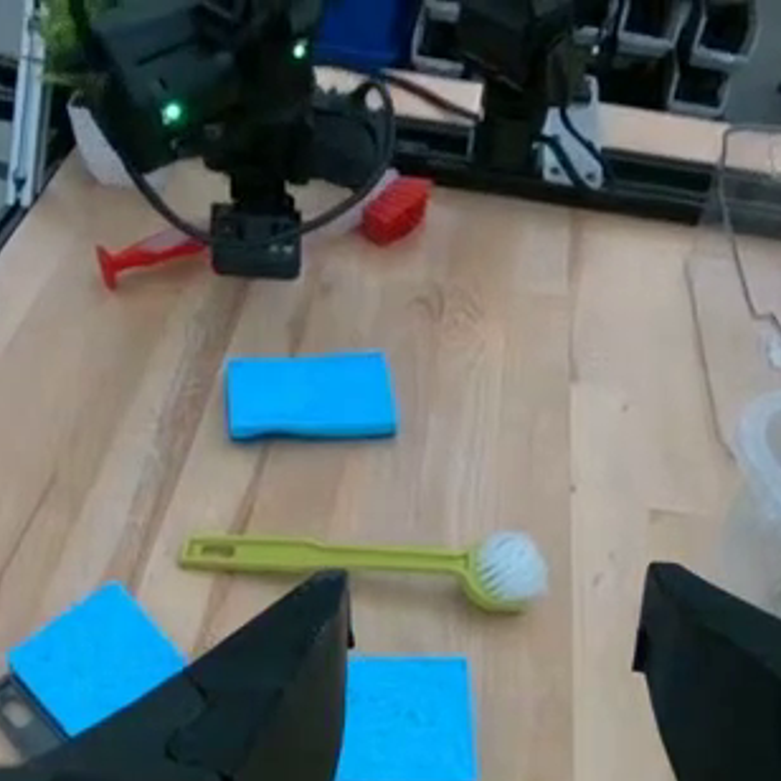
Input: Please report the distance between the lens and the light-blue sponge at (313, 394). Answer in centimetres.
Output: 51.5 centimetres
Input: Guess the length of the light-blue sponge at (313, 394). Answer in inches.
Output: 4.0 inches
